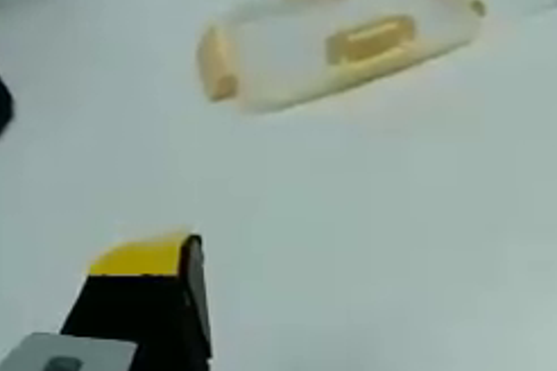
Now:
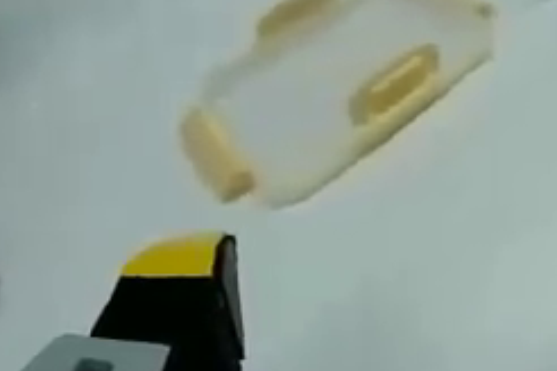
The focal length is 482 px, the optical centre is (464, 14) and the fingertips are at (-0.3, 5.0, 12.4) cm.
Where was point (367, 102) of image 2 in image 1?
[342, 47]
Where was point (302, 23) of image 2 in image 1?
out of view
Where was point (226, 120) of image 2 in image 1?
[233, 40]
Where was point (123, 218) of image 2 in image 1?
[131, 100]
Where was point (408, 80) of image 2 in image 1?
[382, 39]
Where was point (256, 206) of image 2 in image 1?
[236, 109]
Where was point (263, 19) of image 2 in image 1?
out of view
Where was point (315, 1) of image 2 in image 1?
out of view
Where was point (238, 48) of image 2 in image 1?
out of view
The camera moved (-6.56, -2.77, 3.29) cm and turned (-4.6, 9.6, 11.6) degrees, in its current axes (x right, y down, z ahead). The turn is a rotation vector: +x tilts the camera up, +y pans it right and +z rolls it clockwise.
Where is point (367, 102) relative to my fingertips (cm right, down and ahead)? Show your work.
Same point in image 1: (342, 47)
Lens distortion: small
With the camera's turn undone = (342, 47) rotated by (4.6, -9.6, -11.6) degrees = (259, 43)
Shift in x = 259 - 367 = -108 px
Pixels from centre = 259 - 464 = -205 px
Depth = (focal length * move right - pixels from centre * move ahead) / shift = (482 * (-6.56) - (-205) * 3.29) / (-108) = (-3161.92 - (-674.45)) / (-108) = -2487.47 / (-108) = 23.0 cm
Right of the camera ~ -4.8 cm
Down from the camera ~ 4.4 cm
Offset = (right, down, depth) - fingertips = (-4.8, 4.4, 23.0) - (-0.3, 5.0, 12.4) = (-4.5, -0.6, 10.6) cm
Between the fingers? no
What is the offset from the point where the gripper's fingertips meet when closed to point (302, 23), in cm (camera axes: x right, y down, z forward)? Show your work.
Same point in image 1: out of view, so can't triangulate
Depth by eye ~ 30.5 cm
Right of the camera ~ -10.7 cm
Down from the camera ~ 0.6 cm
Offset = (right, down, depth) - fingertips = (-10.7, 0.6, 30.5) - (-0.3, 5.0, 12.4) = (-10.4, -4.4, 18.1) cm
Between the fingers? no
